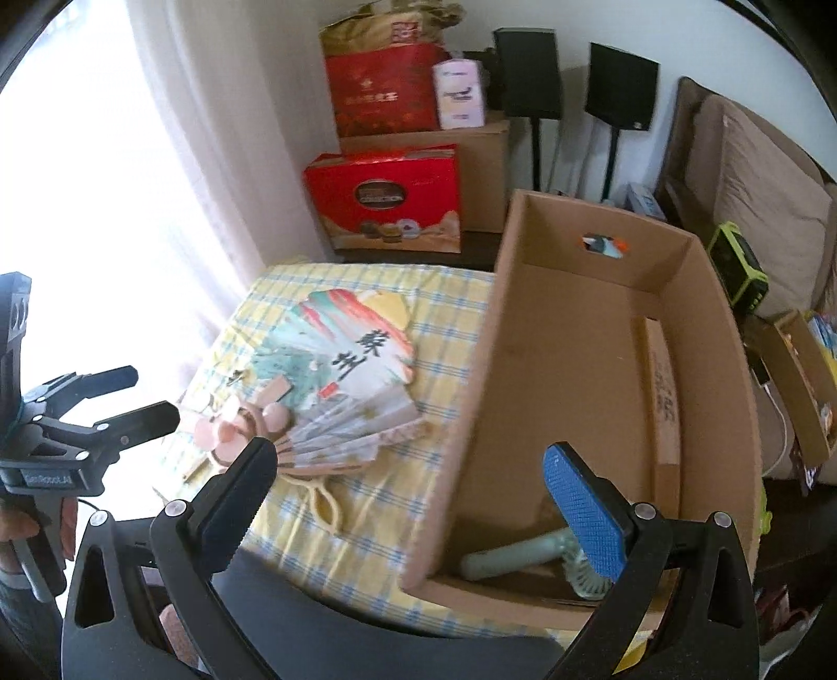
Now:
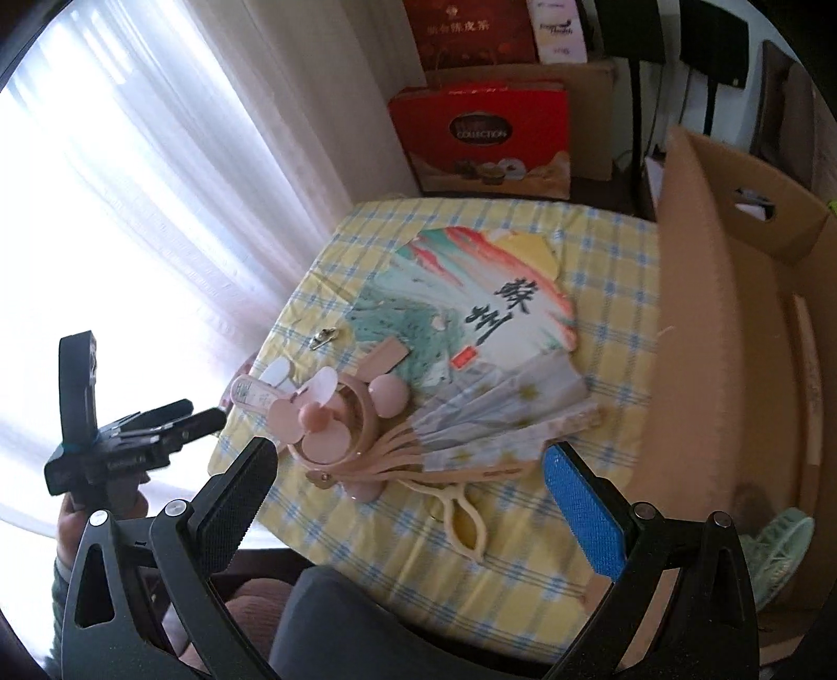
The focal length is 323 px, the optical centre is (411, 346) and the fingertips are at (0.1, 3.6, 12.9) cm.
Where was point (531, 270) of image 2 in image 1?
[387, 323]
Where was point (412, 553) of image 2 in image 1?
[293, 530]
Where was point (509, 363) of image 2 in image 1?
[359, 393]
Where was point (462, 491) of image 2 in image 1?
[322, 482]
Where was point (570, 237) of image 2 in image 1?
[424, 293]
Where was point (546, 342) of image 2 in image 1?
[389, 377]
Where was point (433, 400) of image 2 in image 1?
[305, 420]
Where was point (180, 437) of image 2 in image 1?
[119, 444]
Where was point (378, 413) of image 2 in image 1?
[268, 429]
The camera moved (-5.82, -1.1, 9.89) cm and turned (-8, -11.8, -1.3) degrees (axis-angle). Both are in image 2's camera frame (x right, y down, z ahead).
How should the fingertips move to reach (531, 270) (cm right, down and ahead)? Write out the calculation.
Match in image 1: (387, 323)
Lens distortion: too large to triangulate
Depth ≈ 26.9 cm
Right of the camera ≈ 10.7 cm
Down from the camera ≈ -6.8 cm
Offset = (right, down, depth) - fingertips = (10.7, -6.8, 26.9) - (0.1, 3.6, 12.9) = (10.6, -10.4, 14.0) cm
Between the fingers? no
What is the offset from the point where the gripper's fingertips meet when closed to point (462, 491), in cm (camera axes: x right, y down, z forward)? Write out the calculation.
Match in image 1: (322, 482)
Lens distortion: too large to triangulate
Depth ≈ 19.9 cm
Right of the camera ≈ 3.4 cm
Down from the camera ≈ 9.7 cm
Offset = (right, down, depth) - fingertips = (3.4, 9.7, 19.9) - (0.1, 3.6, 12.9) = (3.3, 6.1, 7.0) cm
Between the fingers? no
